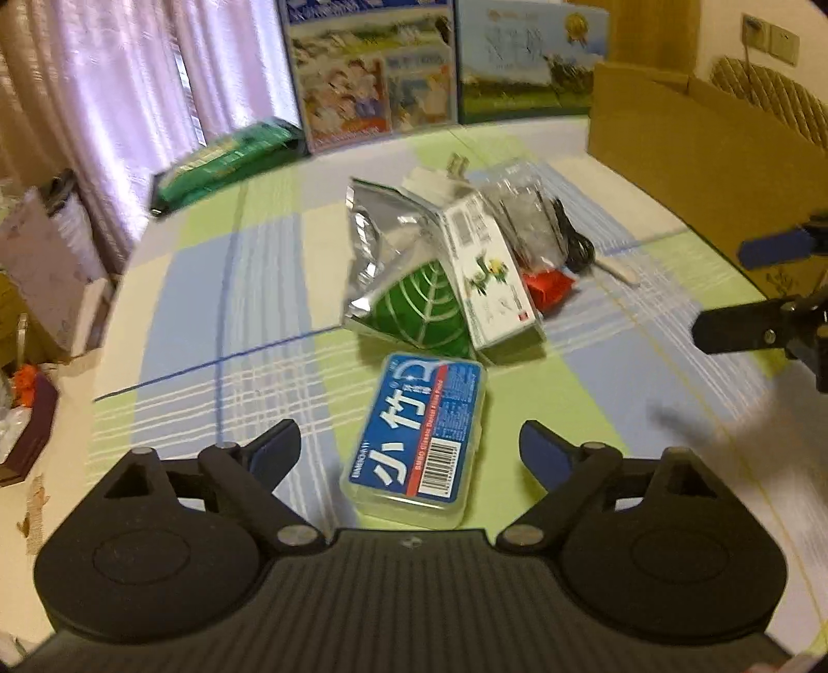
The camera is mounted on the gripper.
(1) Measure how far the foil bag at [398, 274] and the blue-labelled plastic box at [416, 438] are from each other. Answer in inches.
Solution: 3.9 in
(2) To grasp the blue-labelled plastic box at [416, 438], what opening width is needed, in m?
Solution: 0.052 m
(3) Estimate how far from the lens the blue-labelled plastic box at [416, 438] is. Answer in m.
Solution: 0.169 m
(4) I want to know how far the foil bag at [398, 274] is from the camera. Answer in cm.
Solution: 22.5 cm
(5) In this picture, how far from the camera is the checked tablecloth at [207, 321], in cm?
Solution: 27.9 cm
